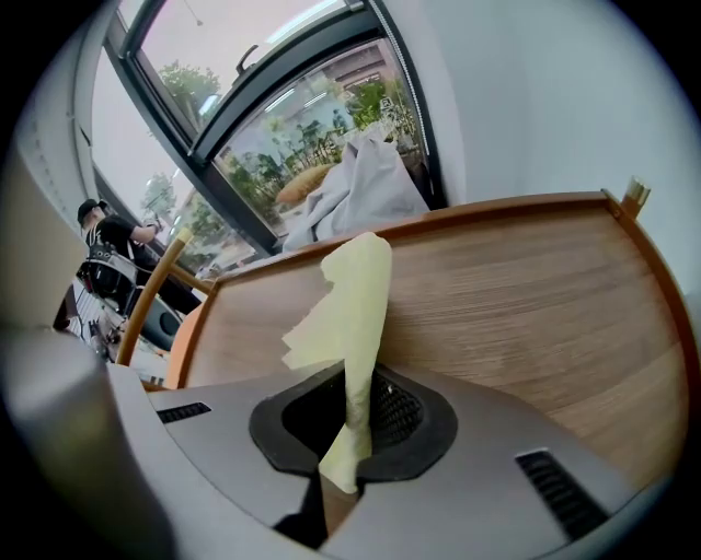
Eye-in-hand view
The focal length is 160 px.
From the lens, pixel 505,316 is about 0.081 m away.
Pixel 318,381 appears at a camera distance of 0.074 m.
Between pixel 337,178 and pixel 405,245, the one that lies farther from the camera is pixel 337,178.
Straight-line distance, pixel 318,381 to pixel 337,178: 0.561 m.
Of pixel 249,351 and pixel 451,329, the one sitting further away is pixel 249,351.
The camera sees pixel 502,275 at a depth of 0.094 m.
